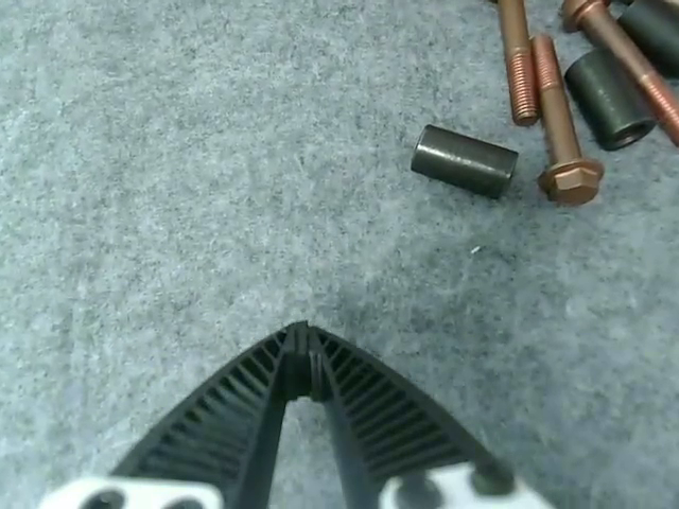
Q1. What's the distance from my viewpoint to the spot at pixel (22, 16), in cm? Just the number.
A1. 23.3

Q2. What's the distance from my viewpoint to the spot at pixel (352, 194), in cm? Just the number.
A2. 18.4

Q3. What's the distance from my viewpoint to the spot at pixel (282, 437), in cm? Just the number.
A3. 15.5

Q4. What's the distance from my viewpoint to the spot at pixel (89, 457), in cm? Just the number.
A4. 15.8

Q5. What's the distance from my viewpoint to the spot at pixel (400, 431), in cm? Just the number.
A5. 8.9

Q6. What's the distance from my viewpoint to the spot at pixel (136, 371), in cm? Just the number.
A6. 16.7

